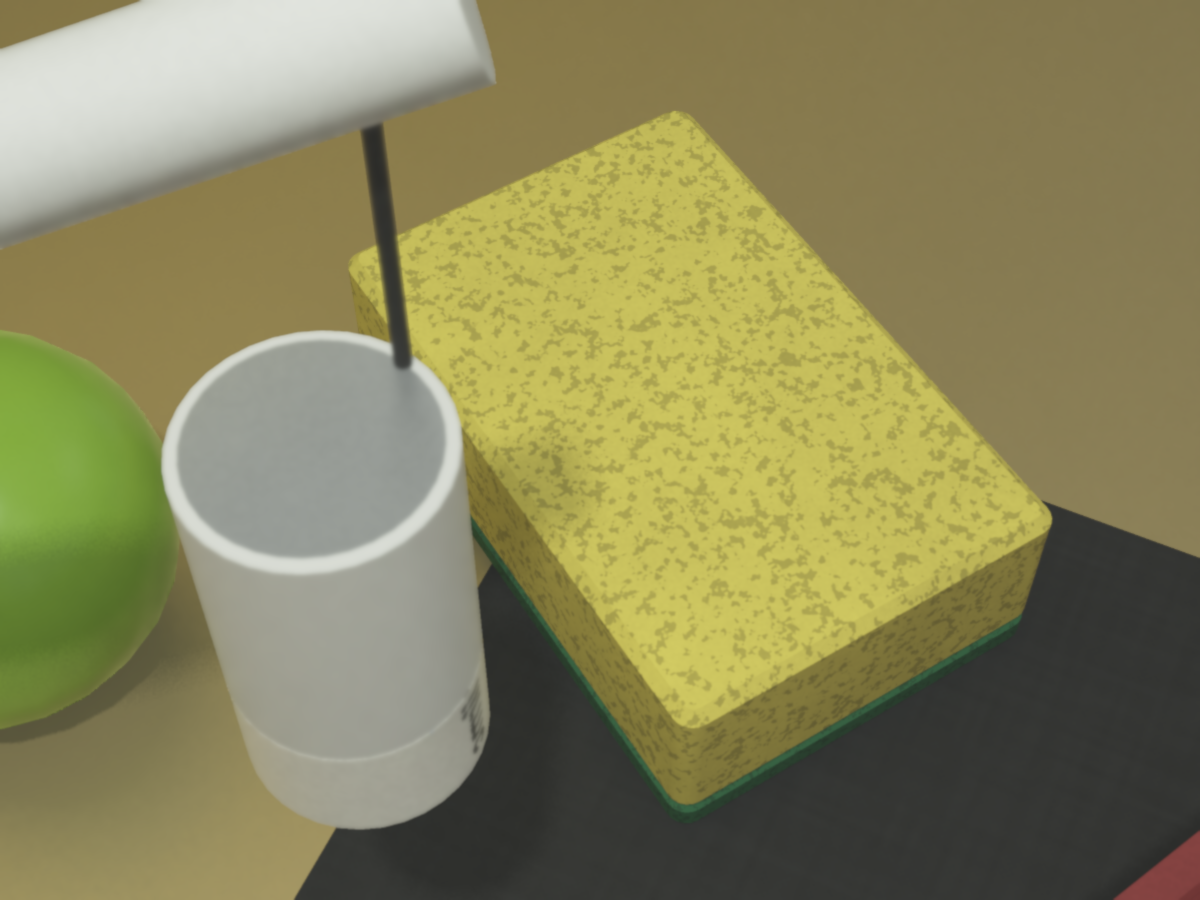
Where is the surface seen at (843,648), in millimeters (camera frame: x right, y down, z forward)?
(38, 31, 314)

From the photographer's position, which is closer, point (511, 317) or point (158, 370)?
point (511, 317)

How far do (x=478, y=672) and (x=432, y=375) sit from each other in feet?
0.120

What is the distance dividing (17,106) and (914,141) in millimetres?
302

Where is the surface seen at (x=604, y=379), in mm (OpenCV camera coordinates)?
(1, -12, 341)

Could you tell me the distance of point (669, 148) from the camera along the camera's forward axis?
37.3 centimetres

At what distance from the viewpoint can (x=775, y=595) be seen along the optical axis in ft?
1.038

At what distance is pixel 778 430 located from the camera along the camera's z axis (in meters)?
0.335

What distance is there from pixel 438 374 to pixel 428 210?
8.0 centimetres

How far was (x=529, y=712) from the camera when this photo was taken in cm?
34.5

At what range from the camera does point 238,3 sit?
143mm

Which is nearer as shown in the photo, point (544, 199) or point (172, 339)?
point (544, 199)

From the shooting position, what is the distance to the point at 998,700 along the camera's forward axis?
1.136 ft

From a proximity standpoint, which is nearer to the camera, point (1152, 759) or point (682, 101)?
point (1152, 759)

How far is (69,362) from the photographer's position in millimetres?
325

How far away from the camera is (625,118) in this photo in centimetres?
42.8

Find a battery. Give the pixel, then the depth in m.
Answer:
(335,572), 0.169 m
